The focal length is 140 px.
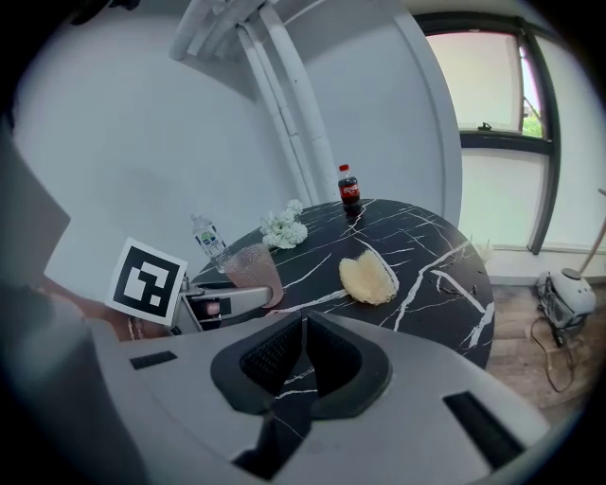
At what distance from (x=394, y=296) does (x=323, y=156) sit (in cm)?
65.2

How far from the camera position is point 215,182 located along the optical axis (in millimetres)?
679

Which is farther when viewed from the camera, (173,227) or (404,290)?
(173,227)

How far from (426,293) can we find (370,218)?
0.279m

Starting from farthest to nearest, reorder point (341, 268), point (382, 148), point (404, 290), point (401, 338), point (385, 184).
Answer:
point (385, 184)
point (382, 148)
point (341, 268)
point (404, 290)
point (401, 338)

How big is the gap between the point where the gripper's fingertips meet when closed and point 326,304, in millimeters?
118

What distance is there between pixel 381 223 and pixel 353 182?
149 millimetres

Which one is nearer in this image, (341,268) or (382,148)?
(341,268)

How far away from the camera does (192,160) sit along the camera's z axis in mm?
567

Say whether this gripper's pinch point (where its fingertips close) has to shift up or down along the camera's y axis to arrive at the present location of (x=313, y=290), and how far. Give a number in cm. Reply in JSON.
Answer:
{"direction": "down", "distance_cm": 3.1}

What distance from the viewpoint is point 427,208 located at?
648 mm

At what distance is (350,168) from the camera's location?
2.391 ft

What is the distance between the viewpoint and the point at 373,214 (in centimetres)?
41.1

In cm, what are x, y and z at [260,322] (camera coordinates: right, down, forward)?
(-2.8, 5.2, 8.3)

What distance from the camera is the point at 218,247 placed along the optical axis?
38.0 cm

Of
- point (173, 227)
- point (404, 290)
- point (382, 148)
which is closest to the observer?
point (404, 290)

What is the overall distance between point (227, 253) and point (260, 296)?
295mm

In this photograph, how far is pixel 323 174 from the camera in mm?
659

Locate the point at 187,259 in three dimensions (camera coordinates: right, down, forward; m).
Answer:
(-0.583, 0.083, 0.588)

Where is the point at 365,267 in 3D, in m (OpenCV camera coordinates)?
(0.095, 0.039, 0.211)

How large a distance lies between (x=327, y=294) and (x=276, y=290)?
0.086 m

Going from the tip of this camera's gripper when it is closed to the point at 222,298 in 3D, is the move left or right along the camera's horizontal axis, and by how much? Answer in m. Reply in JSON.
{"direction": "left", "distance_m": 0.085}

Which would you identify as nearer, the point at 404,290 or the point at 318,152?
the point at 404,290

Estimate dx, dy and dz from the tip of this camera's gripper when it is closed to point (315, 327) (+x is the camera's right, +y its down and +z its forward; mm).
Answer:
(14, 4, -19)

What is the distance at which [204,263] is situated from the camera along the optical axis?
0.658 metres

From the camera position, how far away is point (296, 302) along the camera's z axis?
231 millimetres
